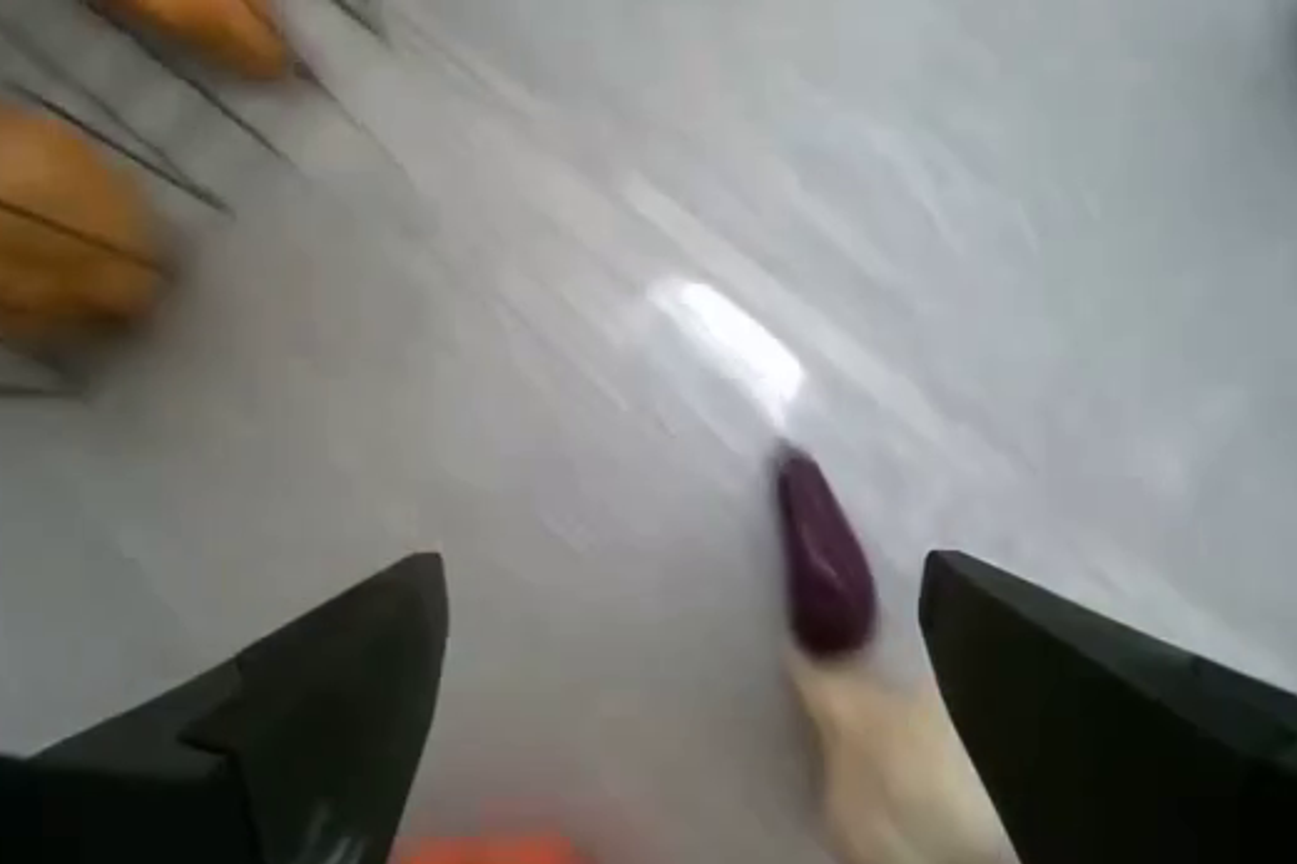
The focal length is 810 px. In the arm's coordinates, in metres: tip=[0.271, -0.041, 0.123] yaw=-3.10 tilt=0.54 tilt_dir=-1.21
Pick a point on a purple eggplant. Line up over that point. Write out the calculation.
Purple eggplant: at (830, 583)
Spot straight below the gripper: (725, 585)
Error right in the image ≈ 0.029 m
Error up in the image ≈ 0.001 m
Image right, in the arm's axes = (cos(yaw), sin(yaw)) = (cos(-3.10), sin(-3.10)) = (-0.999, -0.042)
Image up, in the arm's axes = (-sin(yaw), cos(yaw)) = (0.042, -0.999)
Move = error right * image right + error up * image up = 0.029 * (-0.999, -0.042) + 0.001 * (0.042, -0.999) = (-0.029, -0.002) m
Goal = tip + move = (0.271, -0.041) + (-0.029, -0.002) = (0.242, -0.043) m
Distance to move = sqrt((-0.029)^2 + (-0.002)^2) = 0.029 m
Lined up before moving (within 0.02 m)? 0.029 >= 0.02, so no
